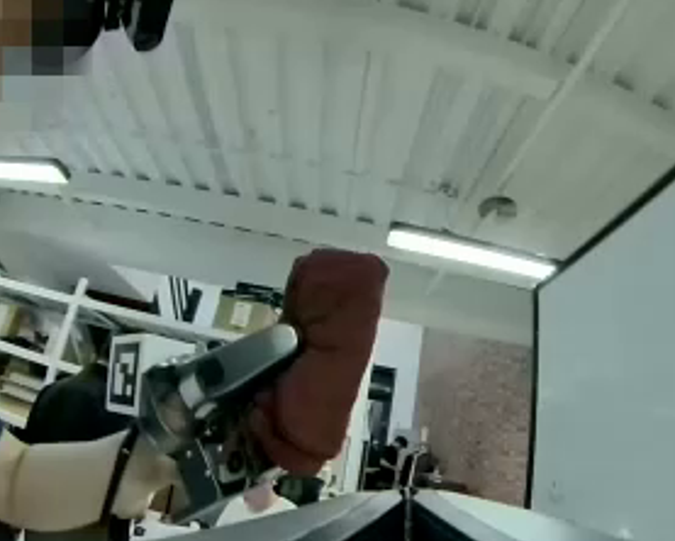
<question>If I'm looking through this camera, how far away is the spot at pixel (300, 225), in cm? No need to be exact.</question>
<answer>Looking through the camera, the spot at pixel (300, 225) is about 287 cm away.</answer>
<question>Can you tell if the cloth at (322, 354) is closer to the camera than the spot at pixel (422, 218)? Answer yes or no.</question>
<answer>Yes</answer>
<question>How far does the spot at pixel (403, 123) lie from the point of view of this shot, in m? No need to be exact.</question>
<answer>The range from the camera to the spot at pixel (403, 123) is 1.92 m.</answer>
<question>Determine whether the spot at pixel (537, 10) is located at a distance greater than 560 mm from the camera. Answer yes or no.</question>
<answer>Yes</answer>
